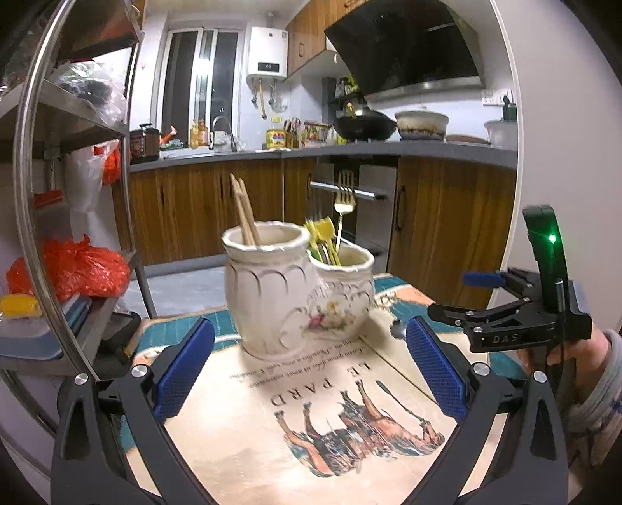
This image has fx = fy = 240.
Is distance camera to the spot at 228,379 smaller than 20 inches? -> yes
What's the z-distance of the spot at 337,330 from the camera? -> 10.5 inches
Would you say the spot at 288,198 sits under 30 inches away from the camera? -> no
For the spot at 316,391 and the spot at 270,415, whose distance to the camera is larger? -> the spot at 316,391
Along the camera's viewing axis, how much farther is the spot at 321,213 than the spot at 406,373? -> 38.8 inches
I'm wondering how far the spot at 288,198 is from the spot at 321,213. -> 18.7 inches
